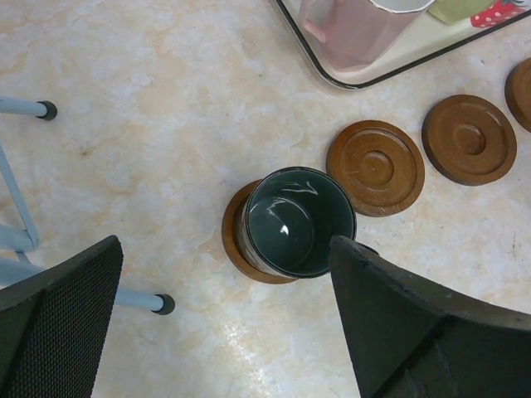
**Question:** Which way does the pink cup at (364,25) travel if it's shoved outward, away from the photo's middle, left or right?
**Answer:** Right.

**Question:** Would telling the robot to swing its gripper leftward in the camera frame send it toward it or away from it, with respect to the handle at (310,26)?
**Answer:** Away from it.

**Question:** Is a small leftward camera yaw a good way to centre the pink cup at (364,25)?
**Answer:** No.

